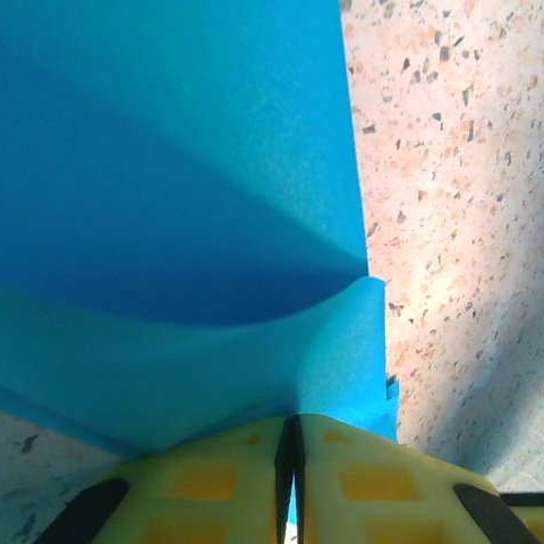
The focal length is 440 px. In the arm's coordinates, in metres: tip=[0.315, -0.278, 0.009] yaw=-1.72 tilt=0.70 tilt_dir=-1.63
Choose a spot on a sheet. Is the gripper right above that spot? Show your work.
Sheet: pixel (137, 159)
Where the gripper would land: (289, 433)
Gap right in the picture ≈ -0.024 m
Gap up in the picture ≈ 0.059 m
Picture right, in the arm's axes = (cos(yaw), sin(yaw)) = (cos(-1.72), sin(-1.72)) = (-0.149, -0.989)
Picture up, in the arm's axes = (-sin(yaw), cos(yaw)) = (0.989, -0.149)
Move = gap right × picture right + gap up × picture up = -0.024 × (-0.149, -0.989) + 0.059 × (0.989, -0.149) = (0.062, 0.015) m
New position = tip + move = (0.315, -0.278) + (0.062, 0.015) = (0.377, -0.263) m
Length of the move = √(0.062² + 0.015²) = 0.064 m
Lined up (within 0.02 m)? 0.064 ≥ 0.02, so no
